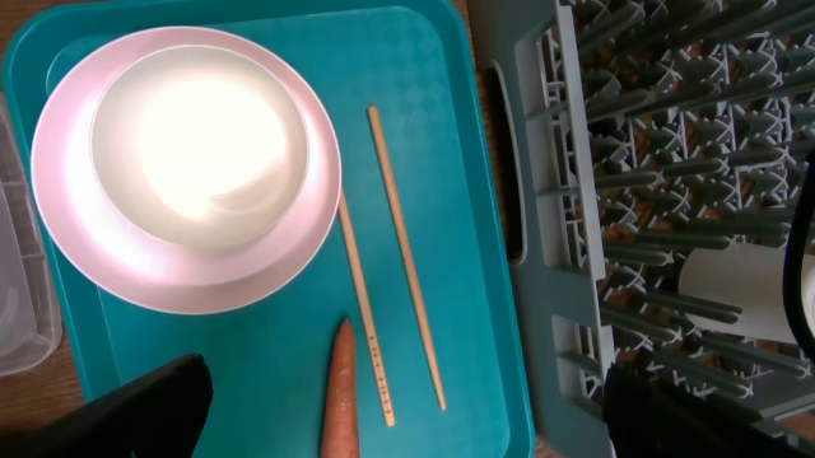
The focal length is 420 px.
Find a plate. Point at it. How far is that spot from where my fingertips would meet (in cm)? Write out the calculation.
Where the fingertips would meet: at (404, 376), depth ≈ 9.5 cm
Plate: at (176, 279), depth ≈ 28.0 cm
Ahead = object depth − fingertip depth = 28.0 − 9.5 = 18.5 cm
Right of the fingertips ≈ -15.7 cm
Down from the fingertips ≈ 0.0 cm
Straight-line distance = √(ahead² + right² + down²) = √(18.5² + (-15.7)² + 0.0²) = 24.3 cm
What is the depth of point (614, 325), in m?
0.317
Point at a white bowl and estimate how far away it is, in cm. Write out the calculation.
Location: (199, 138)
Edge pixels: (167, 241), (231, 51)
Apparent size = √((231 − 167)² + (241 − 51)²) = 200 px
Actual size ≈ 13.5 cm
Depth = focal length × actual size / apparent size = 420 × 13.5 / 200 = 28.4 cm
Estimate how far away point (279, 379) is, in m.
0.301
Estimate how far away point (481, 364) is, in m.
0.336
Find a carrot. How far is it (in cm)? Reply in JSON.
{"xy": [340, 434], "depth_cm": 29.0}
